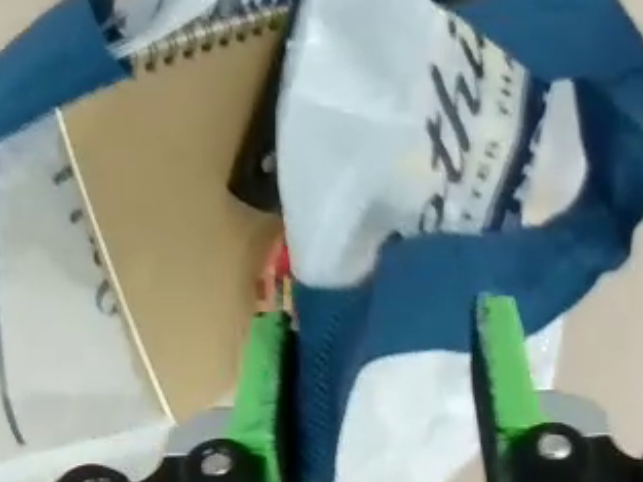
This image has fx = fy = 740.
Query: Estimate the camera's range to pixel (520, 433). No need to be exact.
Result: The depth is 10 cm.
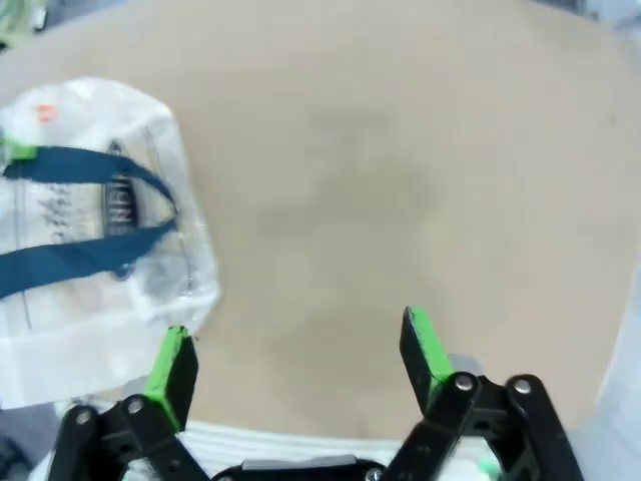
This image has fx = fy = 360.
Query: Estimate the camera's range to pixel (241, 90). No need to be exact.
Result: The depth is 41 cm.
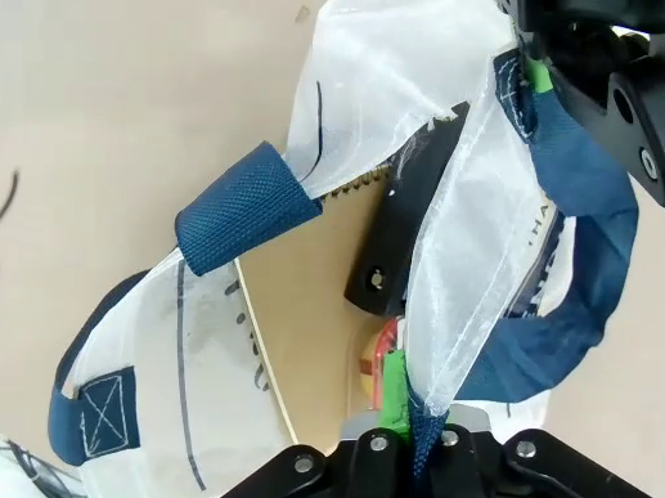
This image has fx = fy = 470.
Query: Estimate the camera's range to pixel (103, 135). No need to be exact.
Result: The depth is 28 cm.
